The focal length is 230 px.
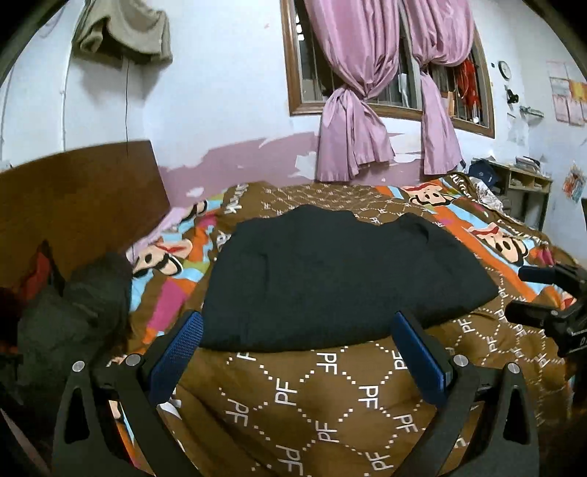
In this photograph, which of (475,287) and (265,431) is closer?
(265,431)

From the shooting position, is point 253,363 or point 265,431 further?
point 253,363

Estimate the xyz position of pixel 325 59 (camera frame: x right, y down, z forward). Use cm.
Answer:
(18.5, -113.5, 100.3)

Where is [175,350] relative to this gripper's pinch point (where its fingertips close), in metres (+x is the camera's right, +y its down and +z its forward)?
(-0.050, 0.009, -0.054)

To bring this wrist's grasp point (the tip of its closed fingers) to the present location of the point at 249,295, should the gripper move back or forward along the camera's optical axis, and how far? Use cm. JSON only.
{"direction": "forward", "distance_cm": 14.3}

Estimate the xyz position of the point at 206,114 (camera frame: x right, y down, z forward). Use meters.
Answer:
(-0.519, -0.770, 1.071)

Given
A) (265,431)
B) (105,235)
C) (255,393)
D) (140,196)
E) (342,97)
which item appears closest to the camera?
(265,431)

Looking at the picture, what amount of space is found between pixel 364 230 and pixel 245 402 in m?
0.31

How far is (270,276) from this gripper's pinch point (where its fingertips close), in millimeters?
165

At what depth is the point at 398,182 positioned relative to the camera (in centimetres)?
134.3

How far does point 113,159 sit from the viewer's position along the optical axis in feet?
2.28

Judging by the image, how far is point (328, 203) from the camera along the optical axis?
100.6cm

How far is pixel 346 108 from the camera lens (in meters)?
1.07

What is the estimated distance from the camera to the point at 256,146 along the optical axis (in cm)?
119.6

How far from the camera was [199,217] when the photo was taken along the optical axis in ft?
3.15

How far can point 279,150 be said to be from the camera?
1.22 metres

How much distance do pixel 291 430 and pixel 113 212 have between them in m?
0.96

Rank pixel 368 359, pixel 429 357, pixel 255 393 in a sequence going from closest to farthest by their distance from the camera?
pixel 429 357, pixel 255 393, pixel 368 359

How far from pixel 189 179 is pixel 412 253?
1.30 meters

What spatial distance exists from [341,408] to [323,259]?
0.20 m

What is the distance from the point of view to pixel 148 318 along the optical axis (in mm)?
412

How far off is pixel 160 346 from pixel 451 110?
74.83 inches

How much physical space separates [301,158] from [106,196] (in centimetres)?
104.3

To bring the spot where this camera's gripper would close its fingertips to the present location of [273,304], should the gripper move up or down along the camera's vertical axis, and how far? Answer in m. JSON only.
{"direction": "down", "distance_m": 0.034}

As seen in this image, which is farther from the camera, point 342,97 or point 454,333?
point 342,97

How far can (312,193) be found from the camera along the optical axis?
3.676ft

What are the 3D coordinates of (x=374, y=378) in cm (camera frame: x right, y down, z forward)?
(10.2, 16.9, 24.1)
